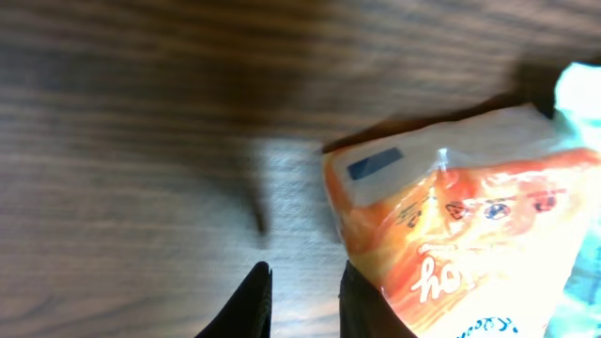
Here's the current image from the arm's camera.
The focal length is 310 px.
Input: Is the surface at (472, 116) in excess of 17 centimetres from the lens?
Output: no
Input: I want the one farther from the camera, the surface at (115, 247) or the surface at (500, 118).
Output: the surface at (115, 247)
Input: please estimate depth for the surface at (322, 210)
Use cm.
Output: 9.4 centimetres
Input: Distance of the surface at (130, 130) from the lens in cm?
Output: 7.4 centimetres
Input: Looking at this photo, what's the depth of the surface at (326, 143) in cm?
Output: 8.0 centimetres
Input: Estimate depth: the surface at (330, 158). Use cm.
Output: 8.2 centimetres
